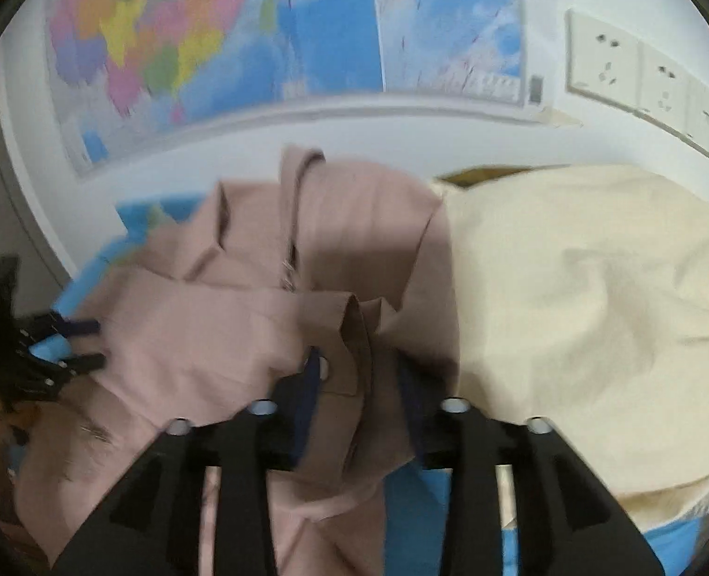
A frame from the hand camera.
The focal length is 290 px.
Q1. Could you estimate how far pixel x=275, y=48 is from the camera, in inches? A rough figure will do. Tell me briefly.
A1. Pixel x=275, y=48 sits 9 in from the camera.

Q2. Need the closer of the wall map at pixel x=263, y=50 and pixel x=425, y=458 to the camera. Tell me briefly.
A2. Of the wall map at pixel x=263, y=50 and pixel x=425, y=458, nearest the camera position is pixel x=425, y=458.

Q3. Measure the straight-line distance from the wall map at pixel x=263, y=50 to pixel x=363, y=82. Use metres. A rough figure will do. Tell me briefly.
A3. The estimated distance from pixel x=363, y=82 to the wall map at pixel x=263, y=50 is 0.12 m.

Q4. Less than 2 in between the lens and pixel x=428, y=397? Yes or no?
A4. No

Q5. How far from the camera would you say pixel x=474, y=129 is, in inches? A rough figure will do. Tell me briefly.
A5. The camera sees pixel x=474, y=129 at a depth of 9 in.

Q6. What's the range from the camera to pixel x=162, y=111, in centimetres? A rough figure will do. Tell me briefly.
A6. From the lens, pixel x=162, y=111 is about 30 cm away.

